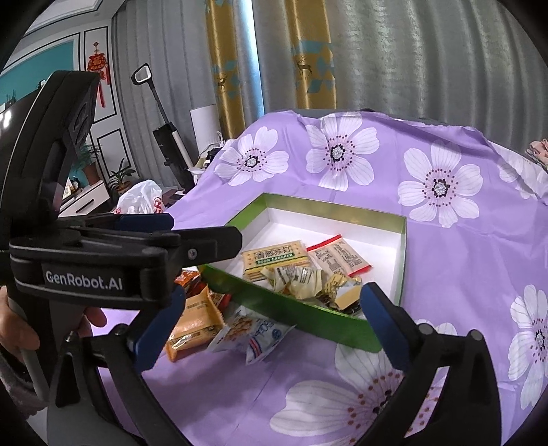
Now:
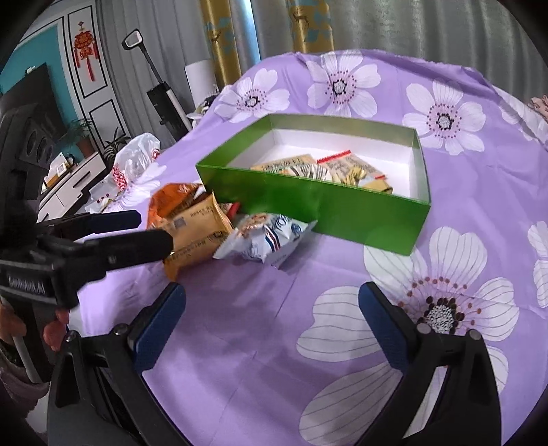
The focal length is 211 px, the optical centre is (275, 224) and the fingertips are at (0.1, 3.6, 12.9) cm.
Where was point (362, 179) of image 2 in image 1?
[342, 287]
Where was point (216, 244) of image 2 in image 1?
[210, 336]
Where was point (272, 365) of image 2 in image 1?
[250, 435]
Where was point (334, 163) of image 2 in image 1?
[323, 252]
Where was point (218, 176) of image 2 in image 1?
[211, 272]
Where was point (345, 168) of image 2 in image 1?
[332, 260]
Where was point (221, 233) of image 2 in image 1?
[213, 327]
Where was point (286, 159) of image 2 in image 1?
[277, 246]
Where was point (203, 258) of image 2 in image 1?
[198, 345]
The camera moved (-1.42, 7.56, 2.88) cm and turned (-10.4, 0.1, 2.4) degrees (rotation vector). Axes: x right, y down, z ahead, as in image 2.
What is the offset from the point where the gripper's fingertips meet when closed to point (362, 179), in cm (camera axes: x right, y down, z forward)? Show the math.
Same point in image 1: (342, 287)
Lens distortion: too large to triangulate
Estimated depth ≈ 21.1 cm
Right of the camera ≈ 9.5 cm
Down from the camera ≈ -4.8 cm
From the fingertips = (right, down, depth) − fingertips = (9.5, -4.8, 21.1) − (0.1, 3.6, 12.9) = (9.4, -8.4, 8.2) cm
Between the fingers? no
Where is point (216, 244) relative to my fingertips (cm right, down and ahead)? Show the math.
Same point in image 1: (210, 336)
Lens distortion: too large to triangulate
Estimated depth ≈ 21.3 cm
Right of the camera ≈ -6.1 cm
Down from the camera ≈ 2.1 cm
From the fingertips = (right, down, depth) − fingertips = (-6.1, 2.1, 21.3) − (0.1, 3.6, 12.9) = (-6.2, -1.5, 8.4) cm
Between the fingers? no
